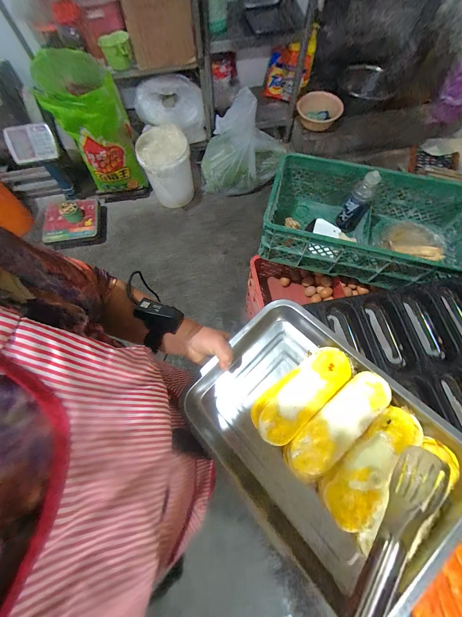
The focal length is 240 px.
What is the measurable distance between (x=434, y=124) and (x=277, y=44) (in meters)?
1.224

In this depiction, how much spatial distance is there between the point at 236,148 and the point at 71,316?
1.600m

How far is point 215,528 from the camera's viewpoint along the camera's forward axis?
3.500 feet

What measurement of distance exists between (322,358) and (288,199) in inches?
32.27

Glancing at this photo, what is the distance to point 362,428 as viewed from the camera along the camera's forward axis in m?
0.310

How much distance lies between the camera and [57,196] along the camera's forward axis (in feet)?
5.521

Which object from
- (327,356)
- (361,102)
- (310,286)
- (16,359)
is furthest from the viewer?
(361,102)

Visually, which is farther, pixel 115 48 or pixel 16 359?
pixel 115 48

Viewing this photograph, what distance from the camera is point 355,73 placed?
5.983 ft

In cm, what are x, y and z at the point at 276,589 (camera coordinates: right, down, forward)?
(17.9, 109.6, 95.1)

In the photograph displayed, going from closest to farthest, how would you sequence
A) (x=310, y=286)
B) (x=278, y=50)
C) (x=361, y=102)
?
(x=310, y=286) → (x=278, y=50) → (x=361, y=102)

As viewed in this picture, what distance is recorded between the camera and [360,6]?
158.3 cm

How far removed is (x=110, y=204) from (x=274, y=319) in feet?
5.531

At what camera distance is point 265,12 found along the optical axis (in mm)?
1450

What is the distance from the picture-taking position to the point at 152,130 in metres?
1.353

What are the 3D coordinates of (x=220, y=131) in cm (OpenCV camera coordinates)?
(-6.0, -105.0, 144.5)

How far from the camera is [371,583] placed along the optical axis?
0.230 metres

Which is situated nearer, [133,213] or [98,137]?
[98,137]

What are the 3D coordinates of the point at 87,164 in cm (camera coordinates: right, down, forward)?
(-82.5, -82.5, 139.4)

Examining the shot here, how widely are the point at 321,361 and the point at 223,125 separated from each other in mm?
1538

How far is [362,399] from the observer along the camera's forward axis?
31.6cm

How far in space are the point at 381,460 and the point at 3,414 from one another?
38.3 cm

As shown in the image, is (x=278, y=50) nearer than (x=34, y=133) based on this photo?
No
